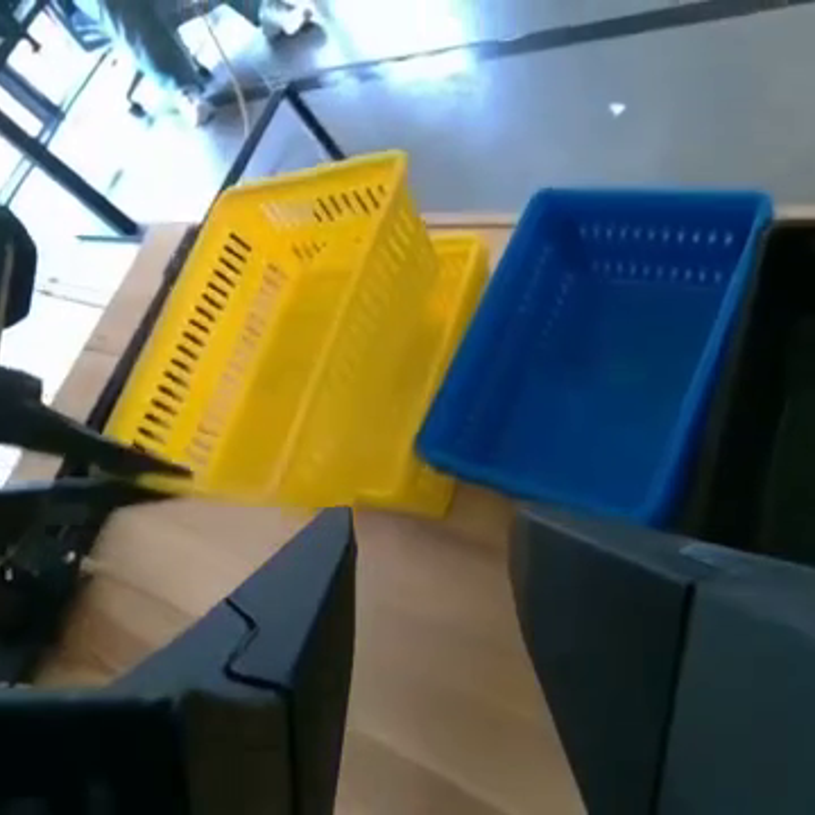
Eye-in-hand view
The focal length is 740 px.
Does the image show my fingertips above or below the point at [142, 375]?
below
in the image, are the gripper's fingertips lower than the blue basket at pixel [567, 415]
yes
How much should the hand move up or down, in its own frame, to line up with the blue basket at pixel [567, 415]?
down 8.4 centimetres
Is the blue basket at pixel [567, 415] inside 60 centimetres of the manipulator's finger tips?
yes
